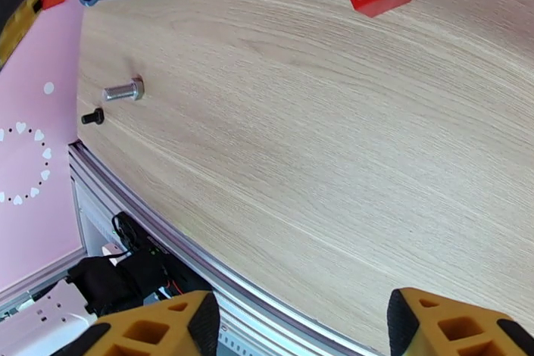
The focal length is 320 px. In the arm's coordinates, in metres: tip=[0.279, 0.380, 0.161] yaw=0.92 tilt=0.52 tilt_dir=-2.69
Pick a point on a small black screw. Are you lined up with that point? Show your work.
Small black screw: at (92, 116)
Going straight down, the gripper lands at: (400, 170)
Offset right in the picture ≈ -0.406 m
Offset up in the picture ≈ 0.024 m
Picture right, in the arm's axes = (cos(yaw), sin(yaw)) = (cos(0.92), sin(0.92)) = (0.606, 0.796)
Picture up, in the arm's axes = (-sin(yaw), cos(yaw)) = (-0.796, 0.606)
Move = offset right × picture right + offset up × picture up = -0.406 × (0.606, 0.796) + 0.024 × (-0.796, 0.606) = (-0.265, -0.309) m
New position = tip + move = (0.279, 0.380) + (-0.265, -0.309) = (0.014, 0.071) m
Distance to move = √((-0.265)² + (-0.309)²) = 0.407 m
Lined up (within 0.02 m)? 0.407 ≥ 0.02, so no
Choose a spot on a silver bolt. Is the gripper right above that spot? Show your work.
Silver bolt: at (123, 91)
Going straight down, the gripper lands at: (400, 170)
Offset right in the picture ≈ -0.288 m
Offset up in the picture ≈ 0.057 m
Picture right, in the arm's axes = (cos(yaw), sin(yaw)) = (cos(0.92), sin(0.92)) = (0.606, 0.796)
Picture up, in the arm's axes = (-sin(yaw), cos(yaw)) = (-0.796, 0.606)
Move = offset right × picture right + offset up × picture up = -0.288 × (0.606, 0.796) + 0.057 × (-0.796, 0.606) = (-0.220, -0.195) m
New position = tip + move = (0.279, 0.380) + (-0.220, -0.195) = (0.059, 0.185) m
Distance to move = √((-0.220)² + (-0.195)²) = 0.294 m
Lined up (within 0.02 m)? 0.294 ≥ 0.02, so no
